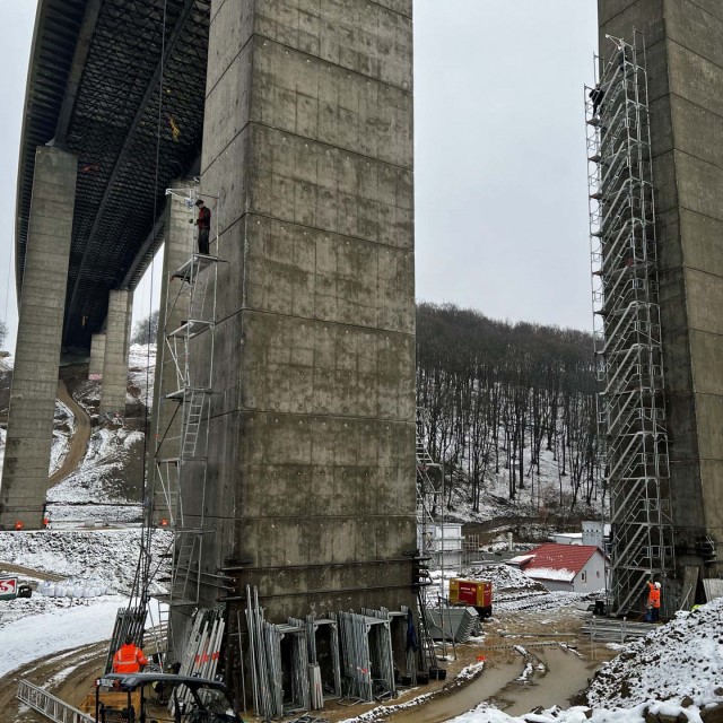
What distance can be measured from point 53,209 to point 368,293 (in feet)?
113

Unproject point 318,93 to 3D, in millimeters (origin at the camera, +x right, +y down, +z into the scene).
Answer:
(-1214, -7489, 20188)

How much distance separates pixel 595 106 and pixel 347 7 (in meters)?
17.2

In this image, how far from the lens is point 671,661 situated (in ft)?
45.2

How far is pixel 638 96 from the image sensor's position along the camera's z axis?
3156cm

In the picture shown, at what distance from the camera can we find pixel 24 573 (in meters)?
35.8

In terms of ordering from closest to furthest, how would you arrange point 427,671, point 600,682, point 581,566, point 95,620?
point 600,682 → point 427,671 → point 95,620 → point 581,566

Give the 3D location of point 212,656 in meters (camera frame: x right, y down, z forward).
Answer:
(-3.34, 6.64, 16.25)

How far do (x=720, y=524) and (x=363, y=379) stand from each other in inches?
675

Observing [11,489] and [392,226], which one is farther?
[11,489]

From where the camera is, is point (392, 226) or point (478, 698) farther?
point (392, 226)

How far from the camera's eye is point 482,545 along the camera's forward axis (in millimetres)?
63750

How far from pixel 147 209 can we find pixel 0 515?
33.5 m

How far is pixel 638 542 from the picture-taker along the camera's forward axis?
29.3m

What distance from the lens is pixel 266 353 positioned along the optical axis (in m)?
18.1

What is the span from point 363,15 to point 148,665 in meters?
18.9

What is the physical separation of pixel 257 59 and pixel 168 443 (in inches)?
1128

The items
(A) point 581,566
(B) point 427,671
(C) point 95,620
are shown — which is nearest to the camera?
(B) point 427,671

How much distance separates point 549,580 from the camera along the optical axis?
40406 millimetres

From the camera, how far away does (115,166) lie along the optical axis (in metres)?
55.6

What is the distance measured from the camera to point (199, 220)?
19.8m

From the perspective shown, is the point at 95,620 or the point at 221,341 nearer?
the point at 221,341

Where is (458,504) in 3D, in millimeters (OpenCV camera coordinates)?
(10108, 14955, 75688)
